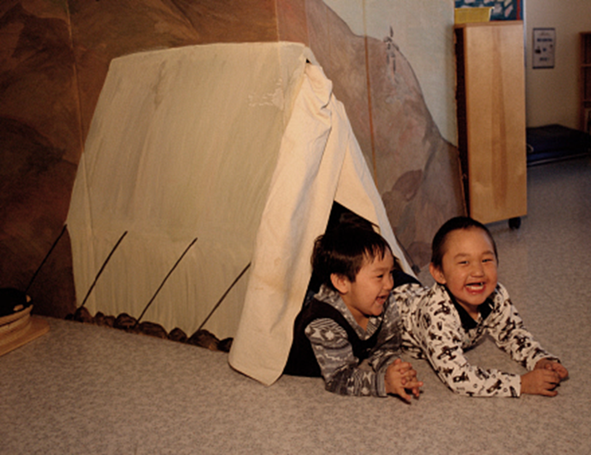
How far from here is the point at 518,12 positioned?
344 cm

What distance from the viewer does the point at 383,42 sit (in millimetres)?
2232

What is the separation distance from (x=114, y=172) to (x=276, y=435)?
1.16m

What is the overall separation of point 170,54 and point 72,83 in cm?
46

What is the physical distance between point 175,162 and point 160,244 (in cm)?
29

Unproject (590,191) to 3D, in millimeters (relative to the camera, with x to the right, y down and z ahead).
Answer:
(1918, -232, 3752)

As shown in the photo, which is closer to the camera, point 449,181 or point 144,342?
point 144,342

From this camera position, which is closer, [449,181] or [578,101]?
[449,181]

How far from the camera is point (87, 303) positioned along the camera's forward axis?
7.31 feet

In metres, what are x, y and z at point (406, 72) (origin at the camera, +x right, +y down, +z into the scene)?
(0.46, -0.63, 2.37)

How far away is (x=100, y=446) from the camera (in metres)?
1.41

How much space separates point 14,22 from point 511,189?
231cm

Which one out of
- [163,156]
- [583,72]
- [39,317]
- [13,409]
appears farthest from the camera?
[583,72]

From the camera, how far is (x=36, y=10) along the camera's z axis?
6.89ft

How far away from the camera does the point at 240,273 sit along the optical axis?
1817 millimetres

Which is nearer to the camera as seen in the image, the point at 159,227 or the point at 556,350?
the point at 556,350

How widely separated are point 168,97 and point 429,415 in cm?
128

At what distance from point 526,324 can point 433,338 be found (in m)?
0.53

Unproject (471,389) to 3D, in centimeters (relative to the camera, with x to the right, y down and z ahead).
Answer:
(44, 40, 143)

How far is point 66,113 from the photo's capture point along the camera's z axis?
84.7 inches

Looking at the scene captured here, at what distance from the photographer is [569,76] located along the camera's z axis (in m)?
6.18

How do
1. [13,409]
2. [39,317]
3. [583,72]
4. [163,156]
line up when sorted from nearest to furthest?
[13,409]
[163,156]
[39,317]
[583,72]

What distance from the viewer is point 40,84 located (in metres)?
2.16
